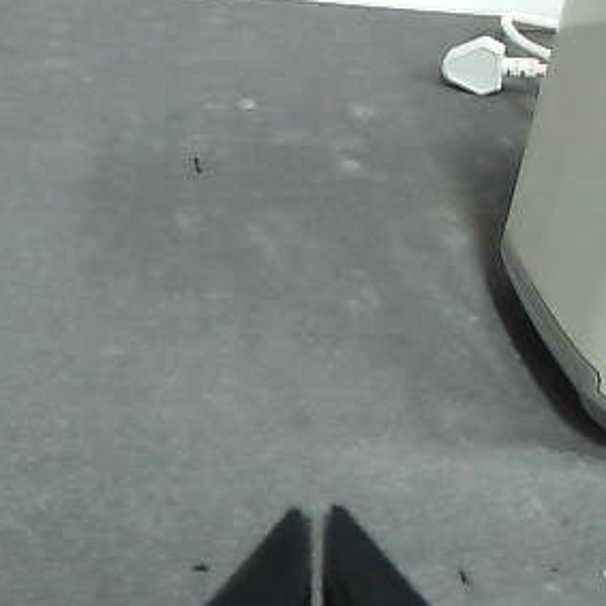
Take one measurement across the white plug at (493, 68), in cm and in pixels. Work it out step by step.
Physical span ≈ 3.3 cm
Edges: (481, 95), (504, 44)
Apparent span = √((504 - 481)² + (95 - 44)²) = 56 px
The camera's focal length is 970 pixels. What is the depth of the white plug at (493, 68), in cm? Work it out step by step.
Distance = focal length · physical span / apparent span = 970 · 3.3 / 56 = 57.2 cm
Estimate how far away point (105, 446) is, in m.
0.304
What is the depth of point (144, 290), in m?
0.380
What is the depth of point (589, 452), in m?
0.329
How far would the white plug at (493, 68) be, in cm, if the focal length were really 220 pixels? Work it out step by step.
Distance = focal length · physical span / apparent span = 220 · 3.3 / 56 = 13.0 cm
